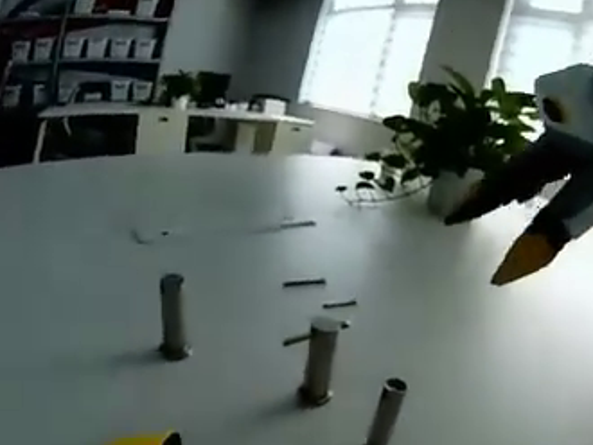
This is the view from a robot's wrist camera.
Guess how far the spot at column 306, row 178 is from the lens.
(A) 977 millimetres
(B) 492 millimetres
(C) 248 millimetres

A

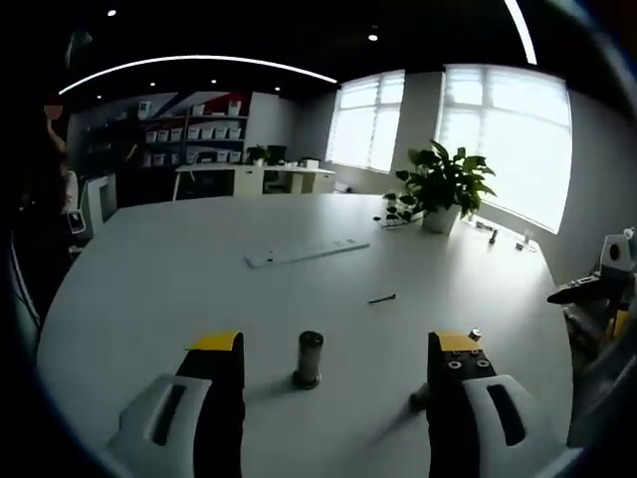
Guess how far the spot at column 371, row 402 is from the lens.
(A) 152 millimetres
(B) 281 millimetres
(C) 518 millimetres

A

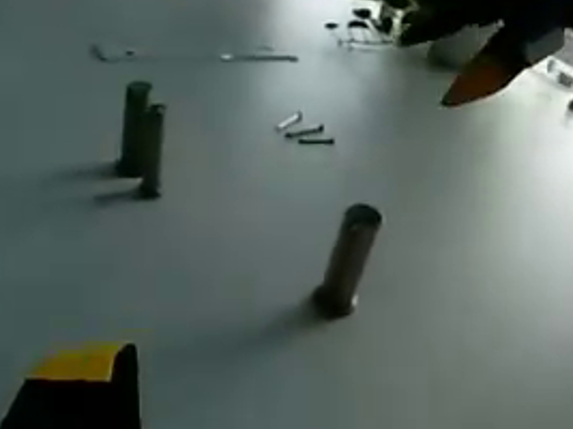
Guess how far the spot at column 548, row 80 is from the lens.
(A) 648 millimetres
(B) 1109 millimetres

B

